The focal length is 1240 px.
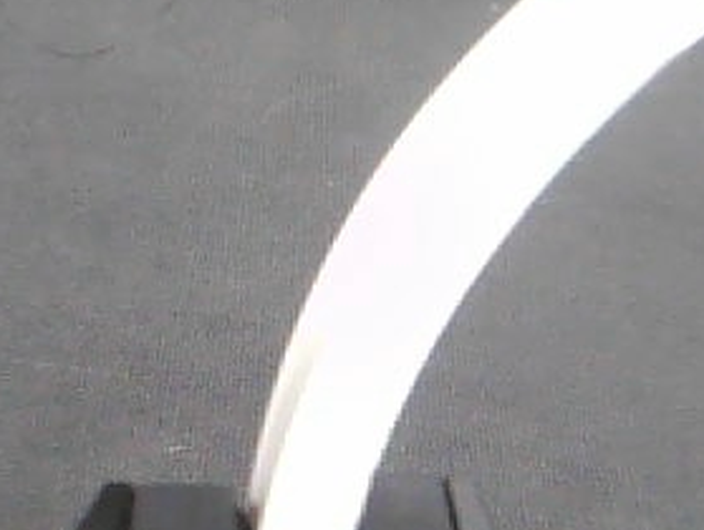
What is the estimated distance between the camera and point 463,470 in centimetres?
47.2

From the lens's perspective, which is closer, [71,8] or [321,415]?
[321,415]

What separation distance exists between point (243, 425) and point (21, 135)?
0.214 m

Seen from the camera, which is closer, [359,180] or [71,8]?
[359,180]

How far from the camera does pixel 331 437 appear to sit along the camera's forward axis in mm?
93

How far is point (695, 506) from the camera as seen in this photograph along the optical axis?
477mm

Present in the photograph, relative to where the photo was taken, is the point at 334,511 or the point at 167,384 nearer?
the point at 334,511

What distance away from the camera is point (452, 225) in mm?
90

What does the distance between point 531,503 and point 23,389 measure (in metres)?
0.194

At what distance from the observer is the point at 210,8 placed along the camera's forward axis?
714 millimetres

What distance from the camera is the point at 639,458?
1.612 feet

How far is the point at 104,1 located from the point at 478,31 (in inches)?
8.63

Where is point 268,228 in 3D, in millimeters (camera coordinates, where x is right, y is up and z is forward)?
(-38, 17, 567)

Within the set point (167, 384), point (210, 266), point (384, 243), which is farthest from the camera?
point (210, 266)

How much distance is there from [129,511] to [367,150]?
1.739ft

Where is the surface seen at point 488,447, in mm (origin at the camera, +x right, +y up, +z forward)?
(51, -69, 483)

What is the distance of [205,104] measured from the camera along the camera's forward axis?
0.638 metres

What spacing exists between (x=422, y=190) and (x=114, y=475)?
0.376 meters

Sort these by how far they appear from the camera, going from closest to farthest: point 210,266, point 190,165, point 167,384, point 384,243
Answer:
point 384,243, point 167,384, point 210,266, point 190,165

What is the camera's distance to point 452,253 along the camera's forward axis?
0.295ft

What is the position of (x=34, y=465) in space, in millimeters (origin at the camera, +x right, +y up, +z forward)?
(-114, -72, 444)

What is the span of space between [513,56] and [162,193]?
19.53 inches

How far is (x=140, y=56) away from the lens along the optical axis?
66.5 cm
